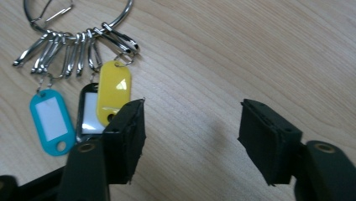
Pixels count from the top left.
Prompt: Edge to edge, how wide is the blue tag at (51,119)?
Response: ~2.2 cm.

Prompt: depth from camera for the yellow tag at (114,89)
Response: ~12.6 cm.

